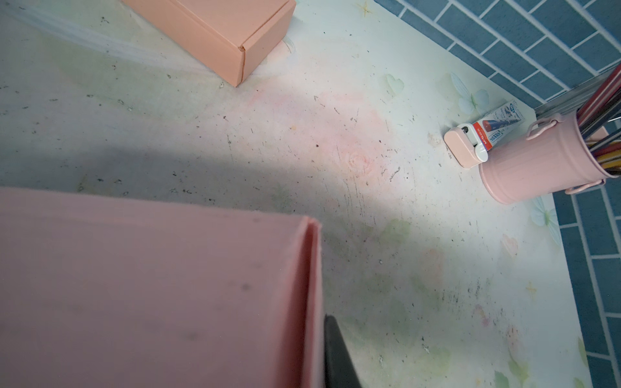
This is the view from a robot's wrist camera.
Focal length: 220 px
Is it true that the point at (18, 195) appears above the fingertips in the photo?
yes
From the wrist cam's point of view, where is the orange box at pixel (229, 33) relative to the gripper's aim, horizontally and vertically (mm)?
left by 78; up by 128
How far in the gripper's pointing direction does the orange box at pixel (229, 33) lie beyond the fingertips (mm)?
190
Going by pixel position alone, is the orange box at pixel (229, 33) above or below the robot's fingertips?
above
